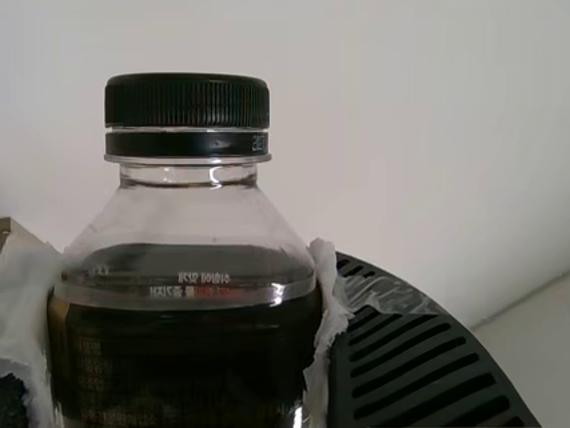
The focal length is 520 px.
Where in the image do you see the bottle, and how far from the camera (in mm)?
(186, 402), 90 mm

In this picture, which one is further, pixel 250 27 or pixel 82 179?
pixel 82 179

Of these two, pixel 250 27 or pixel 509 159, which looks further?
pixel 509 159

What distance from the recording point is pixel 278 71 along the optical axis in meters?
0.673

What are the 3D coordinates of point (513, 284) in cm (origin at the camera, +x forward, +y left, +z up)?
(159.2, -66.7, -21.1)

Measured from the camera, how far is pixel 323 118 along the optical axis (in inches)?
30.45

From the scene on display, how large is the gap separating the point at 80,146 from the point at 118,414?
71.7cm

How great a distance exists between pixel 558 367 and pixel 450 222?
71.3 cm

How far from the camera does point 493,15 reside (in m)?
0.688

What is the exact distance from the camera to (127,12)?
0.563 metres

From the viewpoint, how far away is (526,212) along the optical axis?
4.107 feet

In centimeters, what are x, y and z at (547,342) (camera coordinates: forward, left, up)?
(161.8, -78.4, -38.7)

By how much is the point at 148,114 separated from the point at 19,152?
720mm

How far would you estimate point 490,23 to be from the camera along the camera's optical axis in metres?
0.697

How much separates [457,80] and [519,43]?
87 millimetres

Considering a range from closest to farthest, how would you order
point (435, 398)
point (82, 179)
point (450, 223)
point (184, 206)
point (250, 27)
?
point (435, 398) < point (184, 206) < point (250, 27) < point (82, 179) < point (450, 223)

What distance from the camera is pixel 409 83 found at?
0.755 meters

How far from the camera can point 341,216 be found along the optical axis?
1076 millimetres
